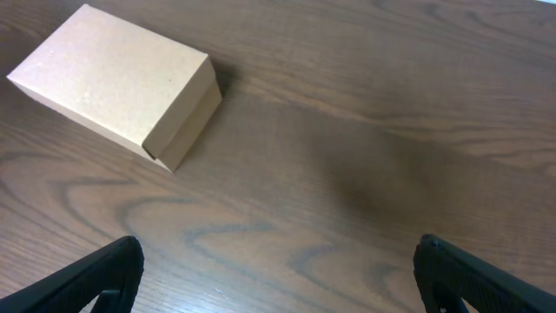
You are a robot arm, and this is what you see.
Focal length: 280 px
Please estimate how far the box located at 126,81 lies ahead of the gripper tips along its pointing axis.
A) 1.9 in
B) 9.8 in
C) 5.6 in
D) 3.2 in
B) 9.8 in
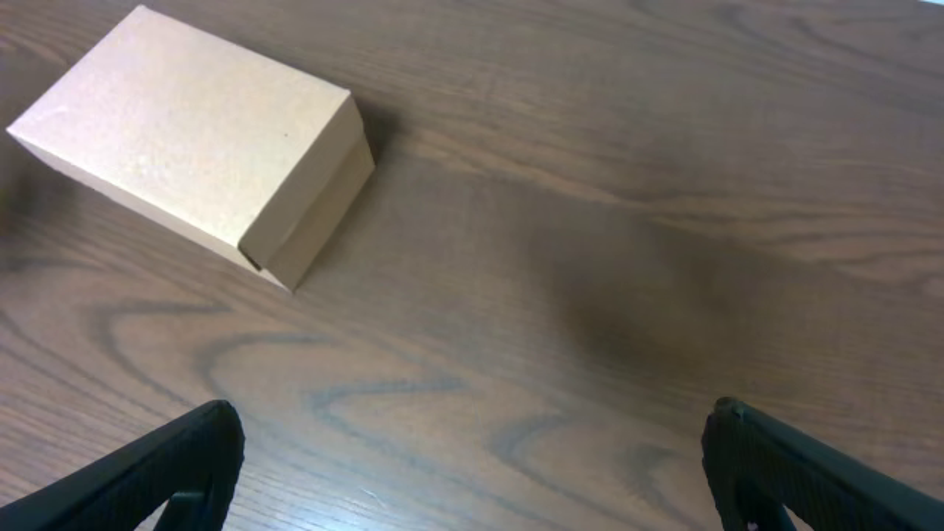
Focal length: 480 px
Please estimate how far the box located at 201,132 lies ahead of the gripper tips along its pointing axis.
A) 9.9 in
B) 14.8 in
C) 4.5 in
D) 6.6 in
A) 9.9 in
